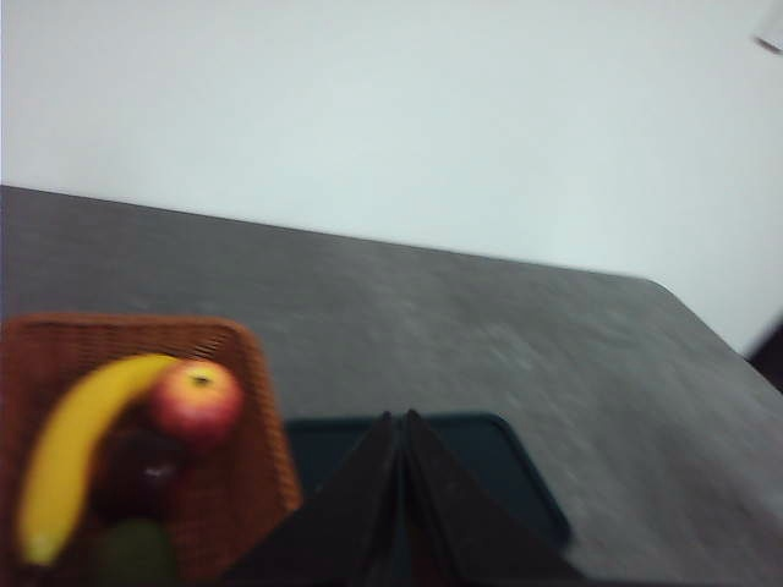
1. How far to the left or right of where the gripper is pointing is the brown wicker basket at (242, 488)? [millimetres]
It comes to 120 mm to the left.
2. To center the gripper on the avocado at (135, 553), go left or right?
Left for the avocado at (135, 553).
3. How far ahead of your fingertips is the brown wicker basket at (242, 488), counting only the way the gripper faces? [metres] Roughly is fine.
0.24 m or so.
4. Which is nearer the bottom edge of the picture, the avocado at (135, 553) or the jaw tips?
The avocado at (135, 553) is closer to the bottom edge than the jaw tips.
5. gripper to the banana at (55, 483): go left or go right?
Left, that's it.
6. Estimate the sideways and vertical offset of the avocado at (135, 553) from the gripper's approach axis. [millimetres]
Move 154 mm to the left and 183 mm down.
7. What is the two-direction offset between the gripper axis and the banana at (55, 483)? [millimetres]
The alignment correction needed for the banana at (55, 483) in the end effector's frame is 218 mm to the left and 164 mm down.
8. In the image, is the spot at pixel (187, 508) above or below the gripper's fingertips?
In the image, the spot at pixel (187, 508) is below the gripper's fingertips.
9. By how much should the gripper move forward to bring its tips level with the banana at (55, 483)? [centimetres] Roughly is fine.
The banana at (55, 483): 18 cm.
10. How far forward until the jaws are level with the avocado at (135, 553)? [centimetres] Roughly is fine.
I'd say 14 cm.
